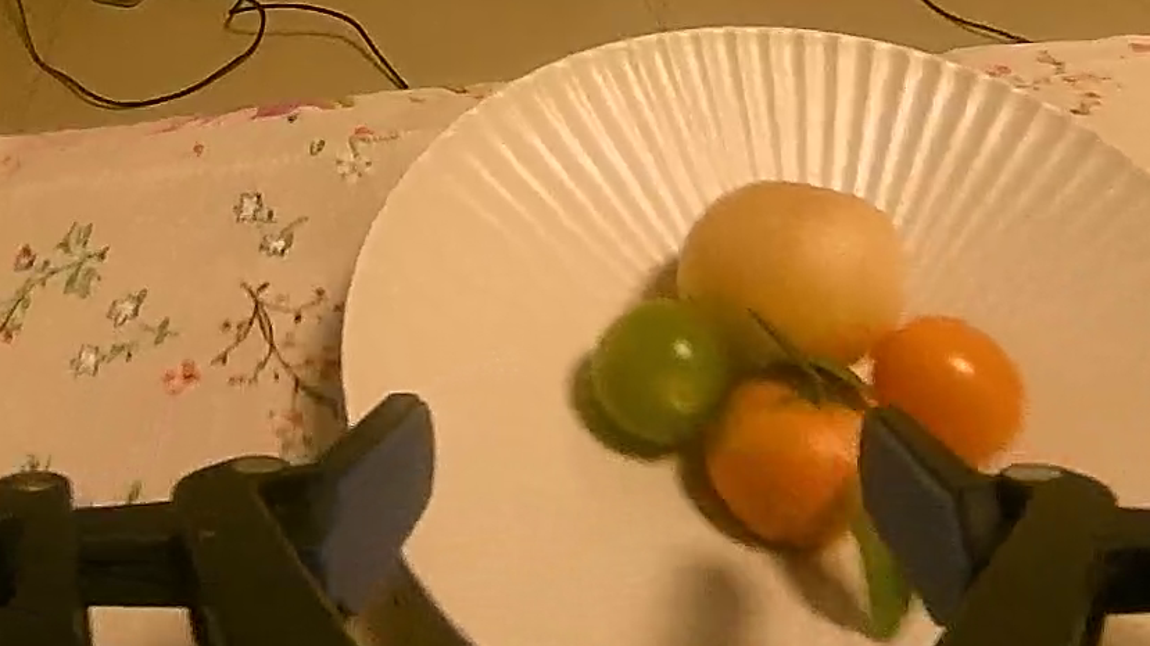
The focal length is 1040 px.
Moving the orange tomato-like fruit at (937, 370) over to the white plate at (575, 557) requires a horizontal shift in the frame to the left.
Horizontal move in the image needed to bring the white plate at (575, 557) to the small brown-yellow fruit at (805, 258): right.
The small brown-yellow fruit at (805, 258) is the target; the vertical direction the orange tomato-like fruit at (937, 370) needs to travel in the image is up.
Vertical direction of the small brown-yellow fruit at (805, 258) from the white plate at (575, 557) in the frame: up
